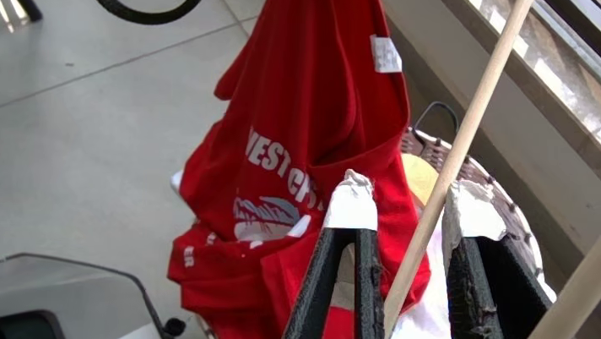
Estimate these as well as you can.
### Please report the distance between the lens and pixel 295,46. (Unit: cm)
42.6 centimetres.

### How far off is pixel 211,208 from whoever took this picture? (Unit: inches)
22.0 inches.

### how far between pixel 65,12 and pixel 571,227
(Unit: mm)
1123 millimetres.

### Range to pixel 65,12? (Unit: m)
1.282 metres.

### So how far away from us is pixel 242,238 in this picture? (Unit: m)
0.513 metres.

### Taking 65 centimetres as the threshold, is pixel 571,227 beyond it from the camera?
Yes.

